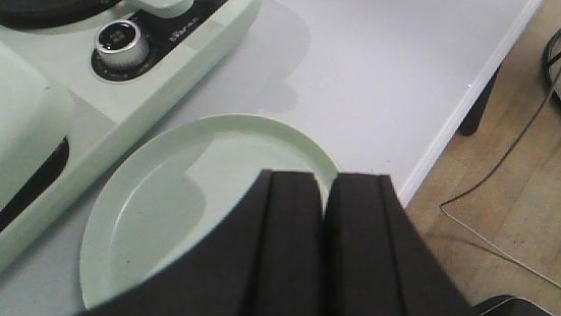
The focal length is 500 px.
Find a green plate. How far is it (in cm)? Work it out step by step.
Location: (184, 179)
Edge pixels: (83, 240), (308, 138)
Span in the image = sqrt((308 - 83)^2 + (240 - 138)^2) = 247 px
True span ≈ 16.9 cm
Depth = focal length * true span / span in the image = 500 * 16.9 / 247 = 34.2 cm
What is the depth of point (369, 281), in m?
0.077
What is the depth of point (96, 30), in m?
0.393
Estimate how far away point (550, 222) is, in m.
1.180
